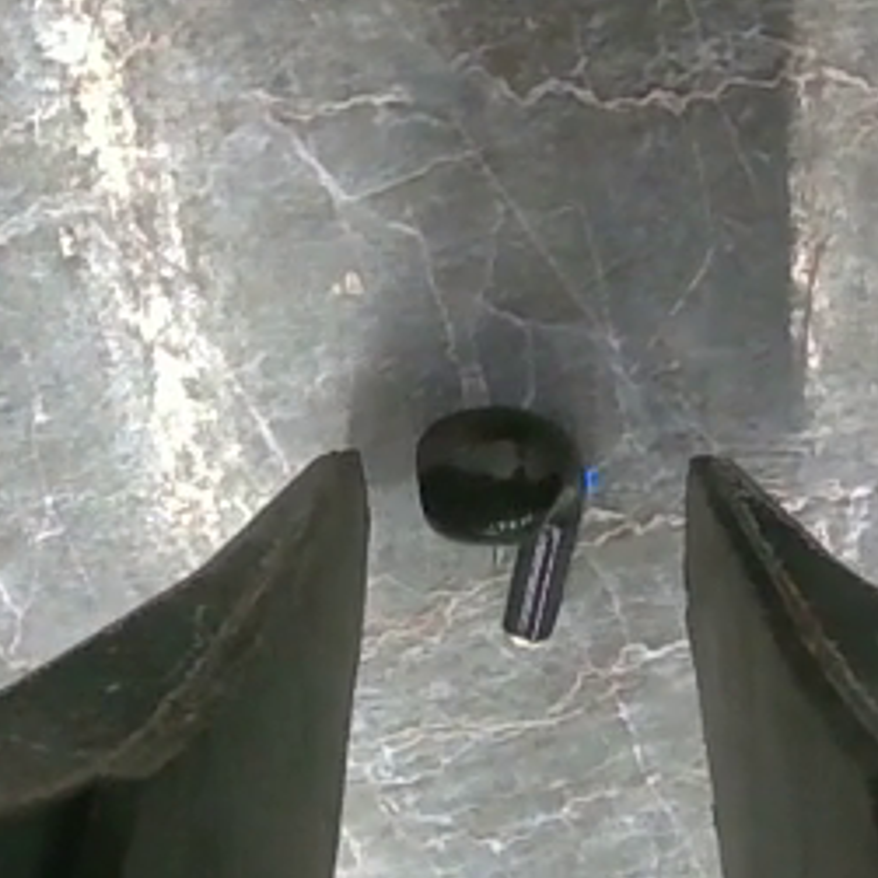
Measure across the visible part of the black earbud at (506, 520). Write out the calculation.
Real size ≈ 1.8 cm
Opposite edges: (421, 499), (574, 537)
Size in the image = √((574 − 421)² + (537 − 499)²) = 158 px
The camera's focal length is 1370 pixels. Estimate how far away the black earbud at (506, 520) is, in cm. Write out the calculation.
Distance from the camera = focal length × real size / size in the image = 1370 × 1.8 / 158 = 15.6 cm
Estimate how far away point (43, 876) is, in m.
0.050
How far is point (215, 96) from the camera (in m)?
0.140
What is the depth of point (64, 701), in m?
0.084
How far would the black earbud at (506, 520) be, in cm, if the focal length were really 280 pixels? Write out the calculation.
Distance from the camera = focal length × real size / size in the image = 280 × 1.8 / 158 = 3.2 cm
